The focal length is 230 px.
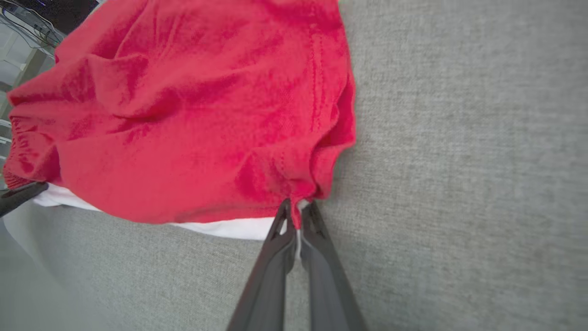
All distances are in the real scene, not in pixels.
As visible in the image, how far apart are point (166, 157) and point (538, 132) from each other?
7.21 inches

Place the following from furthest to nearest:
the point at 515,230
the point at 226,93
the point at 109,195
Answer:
the point at 109,195, the point at 226,93, the point at 515,230

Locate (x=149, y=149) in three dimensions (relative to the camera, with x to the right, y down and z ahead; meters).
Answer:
(-0.099, -0.022, 0.154)

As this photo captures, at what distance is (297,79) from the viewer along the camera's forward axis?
117 mm

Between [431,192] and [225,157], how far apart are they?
0.102 metres

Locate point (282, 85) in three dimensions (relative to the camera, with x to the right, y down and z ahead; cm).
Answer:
(-0.6, -5.1, 11.9)

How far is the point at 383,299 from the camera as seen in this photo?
86mm

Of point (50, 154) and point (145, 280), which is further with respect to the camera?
point (50, 154)

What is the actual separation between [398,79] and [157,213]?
0.149 m

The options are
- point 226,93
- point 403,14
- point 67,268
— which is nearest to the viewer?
point 403,14

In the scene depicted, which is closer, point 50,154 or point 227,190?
point 227,190

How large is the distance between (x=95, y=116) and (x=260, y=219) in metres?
0.177

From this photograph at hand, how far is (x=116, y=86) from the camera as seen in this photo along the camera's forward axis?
0.163 metres

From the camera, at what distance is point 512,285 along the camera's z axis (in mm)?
70

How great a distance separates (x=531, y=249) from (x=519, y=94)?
5.5 centimetres

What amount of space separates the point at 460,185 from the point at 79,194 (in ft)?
0.786

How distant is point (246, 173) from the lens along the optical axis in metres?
0.115

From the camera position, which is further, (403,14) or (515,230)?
(403,14)

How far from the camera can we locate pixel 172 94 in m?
0.143

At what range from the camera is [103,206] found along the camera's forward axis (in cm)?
15.7

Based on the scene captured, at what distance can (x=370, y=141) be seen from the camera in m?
0.100

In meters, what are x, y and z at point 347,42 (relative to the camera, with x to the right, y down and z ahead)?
(0.027, -0.071, 0.116)

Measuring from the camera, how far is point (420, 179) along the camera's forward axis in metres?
0.087
